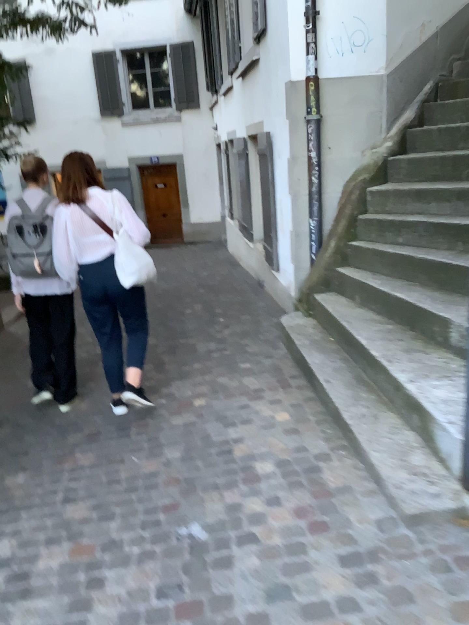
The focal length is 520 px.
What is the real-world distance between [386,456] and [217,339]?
2.70m

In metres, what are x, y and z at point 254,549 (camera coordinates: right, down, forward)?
(0.08, 0.96, 2.06)

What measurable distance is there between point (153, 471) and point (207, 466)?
0.29m

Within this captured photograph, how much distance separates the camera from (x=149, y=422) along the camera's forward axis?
336 centimetres

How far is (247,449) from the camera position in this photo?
2857 millimetres

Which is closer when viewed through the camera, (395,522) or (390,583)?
(390,583)

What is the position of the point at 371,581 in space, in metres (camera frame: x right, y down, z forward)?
(0.48, 0.96, 1.83)

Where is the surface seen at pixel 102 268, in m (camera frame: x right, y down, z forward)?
(-0.79, -0.22, 3.18)

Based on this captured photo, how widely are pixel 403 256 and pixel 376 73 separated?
5.67 feet

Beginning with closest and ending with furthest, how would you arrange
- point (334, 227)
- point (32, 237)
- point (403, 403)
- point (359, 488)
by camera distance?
point (359, 488) → point (403, 403) → point (32, 237) → point (334, 227)

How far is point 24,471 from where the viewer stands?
2.93 metres

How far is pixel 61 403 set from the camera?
12.3 ft

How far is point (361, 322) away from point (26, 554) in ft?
7.88

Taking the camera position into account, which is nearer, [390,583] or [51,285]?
[390,583]

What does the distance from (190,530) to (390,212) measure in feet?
9.63

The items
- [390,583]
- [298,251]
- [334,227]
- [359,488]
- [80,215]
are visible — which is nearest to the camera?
[390,583]

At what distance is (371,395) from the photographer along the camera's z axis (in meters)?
2.97

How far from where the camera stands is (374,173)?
4.39 m

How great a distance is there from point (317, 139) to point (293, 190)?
48 centimetres

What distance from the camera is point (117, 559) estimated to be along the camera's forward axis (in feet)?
6.95

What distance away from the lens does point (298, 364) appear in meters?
3.93

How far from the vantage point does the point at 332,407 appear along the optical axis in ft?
9.85

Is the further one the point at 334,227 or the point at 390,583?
the point at 334,227
